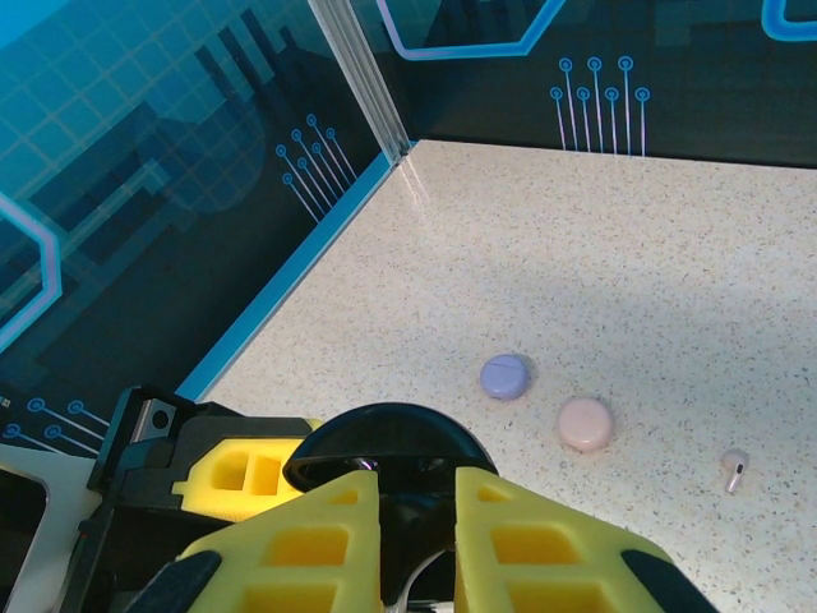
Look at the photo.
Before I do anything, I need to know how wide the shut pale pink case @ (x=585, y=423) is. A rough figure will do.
Around 48 millimetres across.
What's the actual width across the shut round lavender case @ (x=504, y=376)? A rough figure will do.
50 millimetres, roughly.
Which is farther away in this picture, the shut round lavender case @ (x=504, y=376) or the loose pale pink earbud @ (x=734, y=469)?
The shut round lavender case, it's more distant.
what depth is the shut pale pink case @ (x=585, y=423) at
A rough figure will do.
It's about 447 millimetres away.
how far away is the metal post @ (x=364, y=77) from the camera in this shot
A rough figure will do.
About 810 millimetres from the camera.
